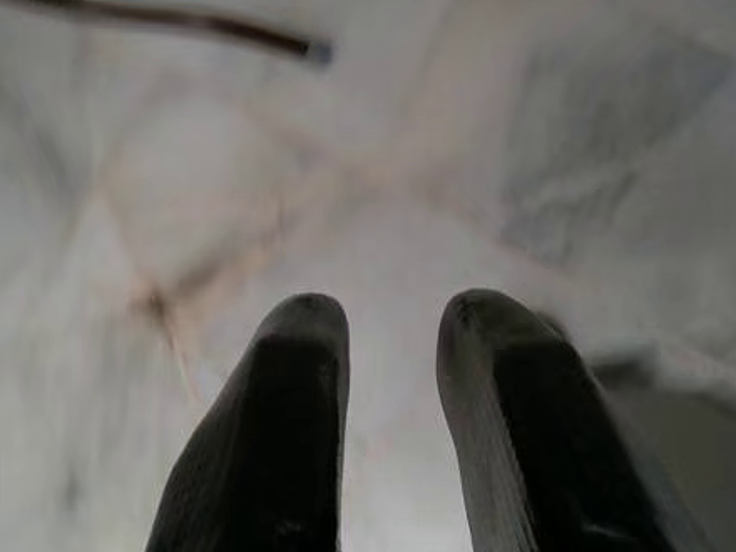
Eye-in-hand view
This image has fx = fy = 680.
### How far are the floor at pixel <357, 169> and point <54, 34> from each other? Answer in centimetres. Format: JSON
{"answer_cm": 42.1}

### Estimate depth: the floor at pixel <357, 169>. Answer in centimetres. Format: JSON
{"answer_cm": 68.3}

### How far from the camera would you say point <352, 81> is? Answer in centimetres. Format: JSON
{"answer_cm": 69.0}

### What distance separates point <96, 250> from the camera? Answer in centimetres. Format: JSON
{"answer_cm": 74.8}

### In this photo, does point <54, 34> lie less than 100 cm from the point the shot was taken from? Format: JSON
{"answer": true}

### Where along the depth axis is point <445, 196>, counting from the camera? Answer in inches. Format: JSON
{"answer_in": 26.3}

